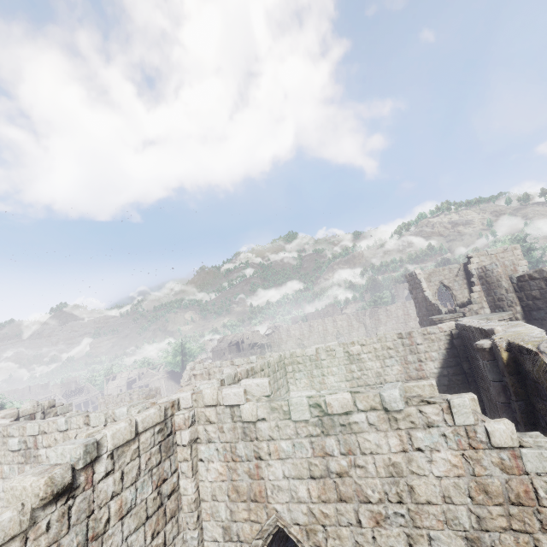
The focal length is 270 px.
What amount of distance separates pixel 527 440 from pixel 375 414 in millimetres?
2696

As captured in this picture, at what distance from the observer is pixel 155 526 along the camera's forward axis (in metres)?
5.75

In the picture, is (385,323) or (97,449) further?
(385,323)

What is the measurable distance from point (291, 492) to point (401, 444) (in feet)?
8.57

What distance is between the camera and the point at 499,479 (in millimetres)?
4820

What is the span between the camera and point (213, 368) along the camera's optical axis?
58.1 ft

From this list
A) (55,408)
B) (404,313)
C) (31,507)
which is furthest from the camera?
(404,313)

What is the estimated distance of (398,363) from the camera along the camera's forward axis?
46.1 feet

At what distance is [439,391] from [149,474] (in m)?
13.2

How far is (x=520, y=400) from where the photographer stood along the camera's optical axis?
8.16 metres

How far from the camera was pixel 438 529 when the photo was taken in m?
5.03

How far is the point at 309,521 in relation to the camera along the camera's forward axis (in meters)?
5.77

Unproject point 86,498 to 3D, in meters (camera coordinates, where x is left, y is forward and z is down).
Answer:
(3.23, 4.73, 3.89)

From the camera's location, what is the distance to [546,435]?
761 centimetres

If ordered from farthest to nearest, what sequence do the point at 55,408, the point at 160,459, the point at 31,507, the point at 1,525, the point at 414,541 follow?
the point at 55,408, the point at 160,459, the point at 414,541, the point at 31,507, the point at 1,525

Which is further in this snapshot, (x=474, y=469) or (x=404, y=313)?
(x=404, y=313)

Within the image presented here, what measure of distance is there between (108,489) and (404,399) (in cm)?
591

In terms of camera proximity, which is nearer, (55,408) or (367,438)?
(367,438)

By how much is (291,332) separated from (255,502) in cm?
5164

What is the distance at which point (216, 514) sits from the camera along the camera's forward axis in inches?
254

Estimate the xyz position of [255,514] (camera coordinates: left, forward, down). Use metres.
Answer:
(0.41, 6.16, 5.44)

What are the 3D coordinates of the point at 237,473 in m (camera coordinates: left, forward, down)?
(0.86, 6.44, 4.70)

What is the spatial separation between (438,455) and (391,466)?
921 mm
